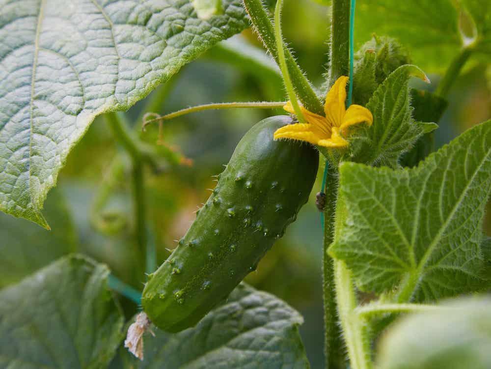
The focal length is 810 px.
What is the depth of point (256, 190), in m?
0.333
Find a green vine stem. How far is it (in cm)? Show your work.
Location: (210, 107)
Endpoints: (143, 118), (285, 101)
Size in pixels = √((285 − 143)² + (118 − 101)²) = 143 px
Real size ≈ 6.5 cm
Depth = focal length × real size / size in pixels = 810 × 6.5 / 143 = 36.8 cm
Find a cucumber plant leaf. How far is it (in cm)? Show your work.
Location: (390, 122)
Endpoints: (373, 164), (411, 66)
Size in pixels = √((411 − 373)² + (164 − 66)²) = 105 px
Real size ≈ 4.3 cm
Depth = focal length × real size / size in pixels = 810 × 4.3 / 105 = 33.2 cm
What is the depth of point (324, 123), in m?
0.338
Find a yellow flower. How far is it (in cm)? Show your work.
Location: (328, 123)
Endpoints: (275, 138), (361, 106)
Size in pixels = √((361 − 275)² + (138 − 106)²) = 92 px
Real size ≈ 3.8 cm
Depth = focal length × real size / size in pixels = 810 × 3.8 / 92 = 33.5 cm
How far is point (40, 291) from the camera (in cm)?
43.8
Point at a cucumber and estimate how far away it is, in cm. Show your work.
Location: (232, 226)
Endpoints: (159, 327), (291, 120)
Size in pixels = √((291 − 159)² + (327 − 120)²) = 246 px
Real size ≈ 10.2 cm
Depth = focal length × real size / size in pixels = 810 × 10.2 / 246 = 33.6 cm
